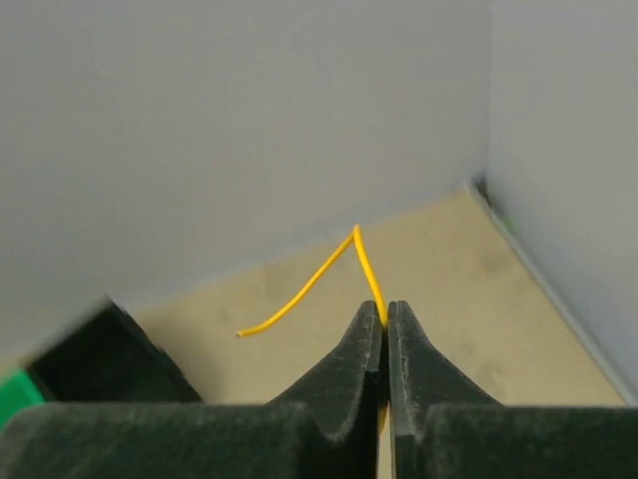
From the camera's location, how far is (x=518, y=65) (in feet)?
1.990

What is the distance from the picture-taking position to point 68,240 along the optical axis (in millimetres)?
700

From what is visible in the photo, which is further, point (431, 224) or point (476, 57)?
point (431, 224)

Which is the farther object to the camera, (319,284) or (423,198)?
(423,198)

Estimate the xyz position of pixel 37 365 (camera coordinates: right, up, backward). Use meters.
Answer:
(-0.327, -0.148, -0.665)

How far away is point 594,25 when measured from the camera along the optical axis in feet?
1.480

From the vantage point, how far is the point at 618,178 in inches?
19.16

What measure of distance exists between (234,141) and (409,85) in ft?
0.745

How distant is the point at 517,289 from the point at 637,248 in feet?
0.617

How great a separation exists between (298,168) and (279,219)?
85 millimetres

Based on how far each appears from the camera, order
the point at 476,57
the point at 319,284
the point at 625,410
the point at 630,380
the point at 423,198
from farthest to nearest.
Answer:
1. the point at 423,198
2. the point at 319,284
3. the point at 476,57
4. the point at 630,380
5. the point at 625,410

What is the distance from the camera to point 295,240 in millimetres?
799

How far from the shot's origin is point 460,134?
74.6cm

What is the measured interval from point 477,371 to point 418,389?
22.05 inches

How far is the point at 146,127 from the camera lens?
0.623 m

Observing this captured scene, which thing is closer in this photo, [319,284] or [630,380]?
[630,380]

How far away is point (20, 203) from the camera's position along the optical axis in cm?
64.9

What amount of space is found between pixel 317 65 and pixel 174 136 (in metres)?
0.182

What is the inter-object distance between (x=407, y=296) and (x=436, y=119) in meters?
0.243

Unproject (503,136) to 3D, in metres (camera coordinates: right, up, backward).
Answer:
(0.254, 0.141, -0.709)

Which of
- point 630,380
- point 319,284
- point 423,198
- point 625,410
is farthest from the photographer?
point 423,198

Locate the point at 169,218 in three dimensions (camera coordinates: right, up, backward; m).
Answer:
(-0.188, 0.027, -0.716)

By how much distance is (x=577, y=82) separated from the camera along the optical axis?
0.503 metres
